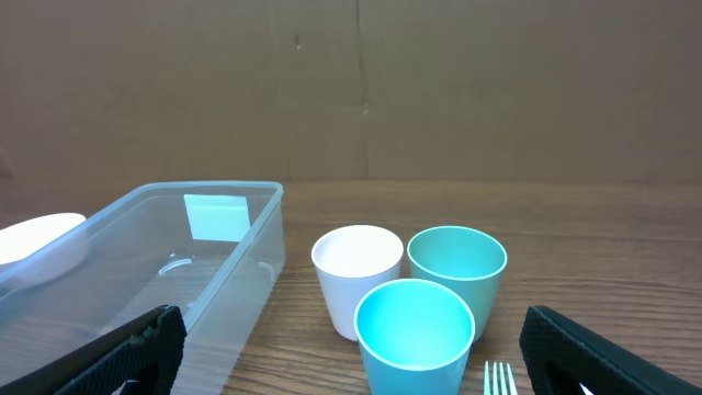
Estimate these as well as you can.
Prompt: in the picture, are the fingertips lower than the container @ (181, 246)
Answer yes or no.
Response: Yes.

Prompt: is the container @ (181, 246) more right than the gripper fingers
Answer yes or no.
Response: No

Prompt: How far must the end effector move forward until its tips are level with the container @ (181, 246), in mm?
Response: Approx. 313 mm.

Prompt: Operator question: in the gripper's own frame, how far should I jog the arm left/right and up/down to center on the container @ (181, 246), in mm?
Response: Left 215 mm and down 176 mm.

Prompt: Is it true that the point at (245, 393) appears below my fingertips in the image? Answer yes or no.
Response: Yes.

